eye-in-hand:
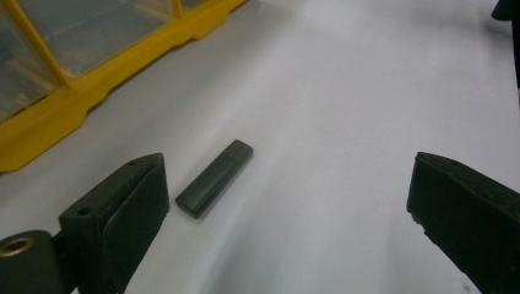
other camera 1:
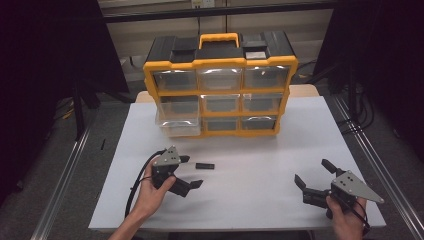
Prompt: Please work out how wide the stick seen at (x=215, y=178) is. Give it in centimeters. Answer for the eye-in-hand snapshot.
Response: about 1.8 cm

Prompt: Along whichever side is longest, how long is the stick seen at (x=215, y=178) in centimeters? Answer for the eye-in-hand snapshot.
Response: about 6.2 cm

